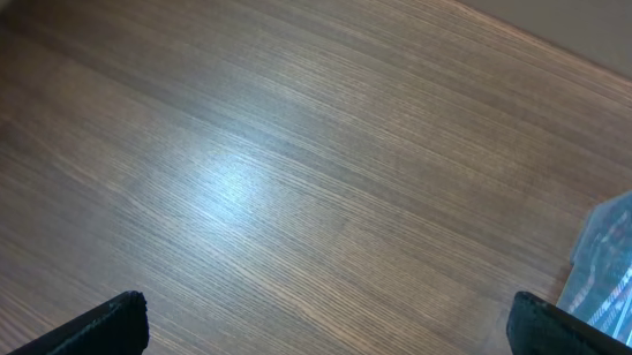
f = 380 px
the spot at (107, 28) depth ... 44.2 cm
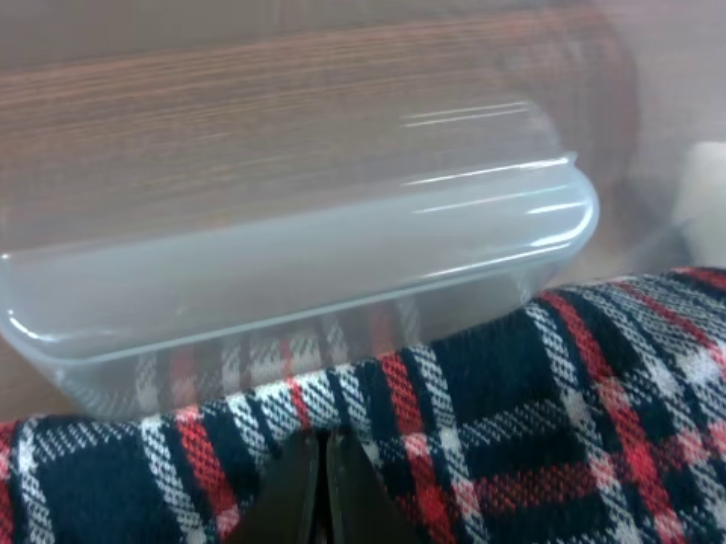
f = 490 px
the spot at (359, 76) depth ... 21.9 cm
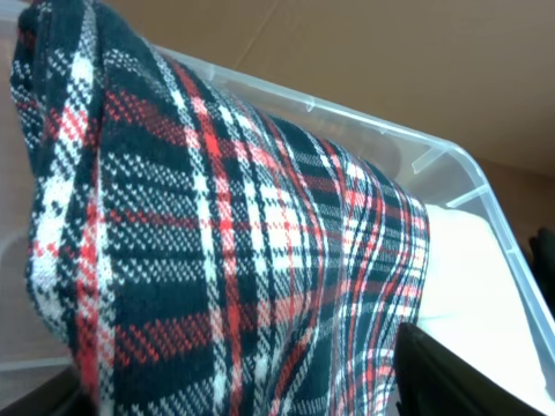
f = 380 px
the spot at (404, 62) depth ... 37.1 cm
